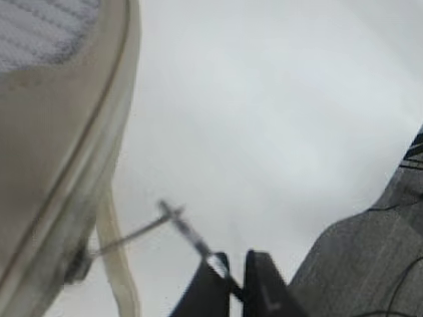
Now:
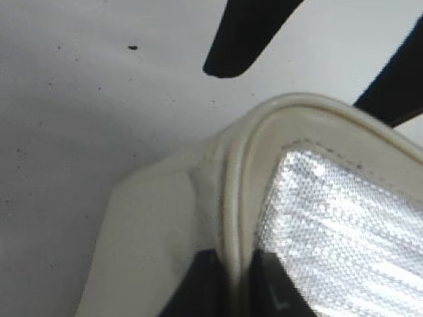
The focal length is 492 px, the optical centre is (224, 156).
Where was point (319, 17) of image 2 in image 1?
out of view
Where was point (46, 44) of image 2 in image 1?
out of view
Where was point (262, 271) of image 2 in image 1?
on the gripper
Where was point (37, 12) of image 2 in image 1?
out of view
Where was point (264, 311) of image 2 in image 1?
on the gripper
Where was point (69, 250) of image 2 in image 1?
out of view
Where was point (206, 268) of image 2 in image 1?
on the gripper
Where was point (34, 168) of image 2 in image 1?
out of view
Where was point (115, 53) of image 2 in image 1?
out of view
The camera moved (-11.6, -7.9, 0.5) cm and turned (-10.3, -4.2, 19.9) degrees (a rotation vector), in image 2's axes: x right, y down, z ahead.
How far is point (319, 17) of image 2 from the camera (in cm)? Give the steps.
Match in image 1: out of view, so can't triangulate
Estimated depth ~ 29.7 cm
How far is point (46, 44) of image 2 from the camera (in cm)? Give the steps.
Match in image 1: out of view, so can't triangulate
Estimated depth ~ 24.9 cm
